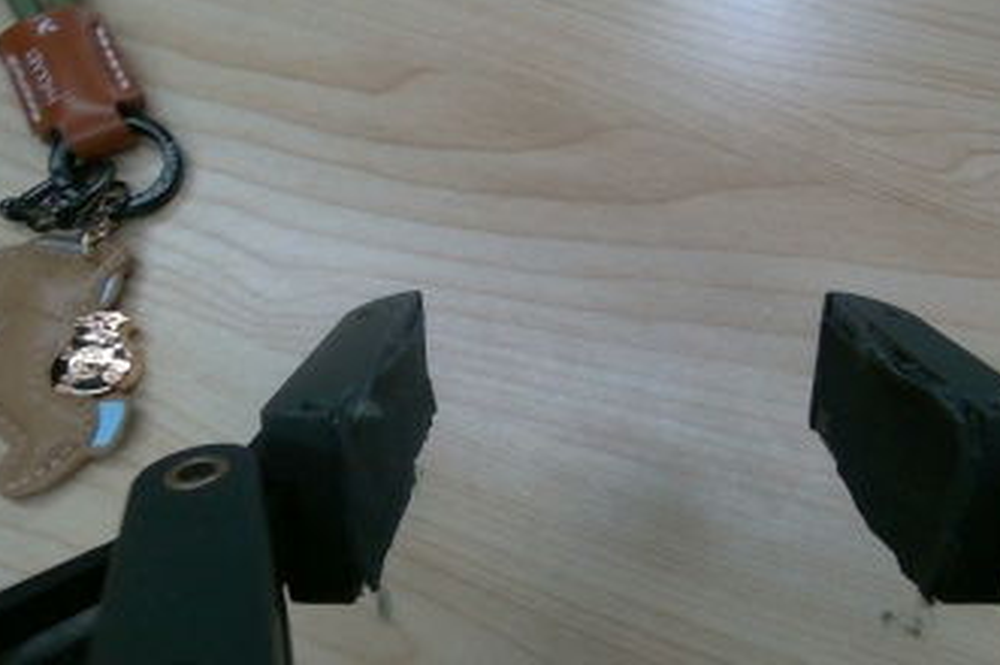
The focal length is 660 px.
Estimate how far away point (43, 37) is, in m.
0.157
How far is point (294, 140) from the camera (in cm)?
16.6
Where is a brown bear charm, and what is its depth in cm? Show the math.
Pixel: (34, 382)
Opposite edges: (9, 493), (68, 240)
Size in the image = √((68 - 9)² + (493 - 240)²) = 260 px
Real size ≈ 5.4 cm
Distance from the camera = focal length × real size / size in the image = 660 × 5.4 / 260 = 13.7 cm
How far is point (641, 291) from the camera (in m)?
0.158
